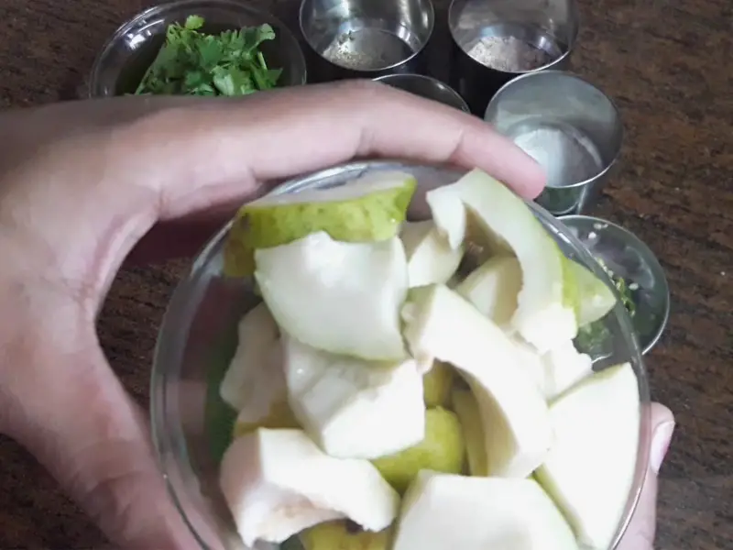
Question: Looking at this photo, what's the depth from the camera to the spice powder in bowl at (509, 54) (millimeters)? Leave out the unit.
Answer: 638

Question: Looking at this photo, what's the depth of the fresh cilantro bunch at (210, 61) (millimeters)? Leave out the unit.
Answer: 599

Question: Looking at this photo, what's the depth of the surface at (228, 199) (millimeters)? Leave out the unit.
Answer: 471

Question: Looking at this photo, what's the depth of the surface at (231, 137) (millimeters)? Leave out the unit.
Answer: 458

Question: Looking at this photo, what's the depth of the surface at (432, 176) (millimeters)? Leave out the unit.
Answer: 449

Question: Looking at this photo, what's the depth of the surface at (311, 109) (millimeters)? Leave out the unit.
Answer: 467

